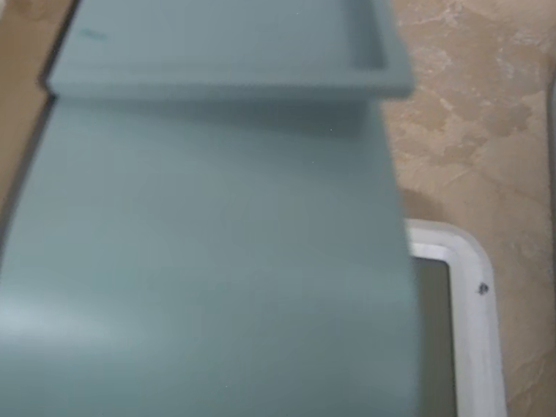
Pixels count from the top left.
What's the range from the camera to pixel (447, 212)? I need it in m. Looks like 0.216 m.
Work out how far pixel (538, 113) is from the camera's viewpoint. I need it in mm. Pixel (538, 113) sits about 229 mm away.
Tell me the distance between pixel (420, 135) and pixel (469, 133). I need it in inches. The distance is about 0.8 in.
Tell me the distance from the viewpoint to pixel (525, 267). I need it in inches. 8.3 in or so.
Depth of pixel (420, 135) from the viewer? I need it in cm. The depth is 22.6 cm.
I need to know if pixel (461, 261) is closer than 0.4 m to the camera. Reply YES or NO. YES
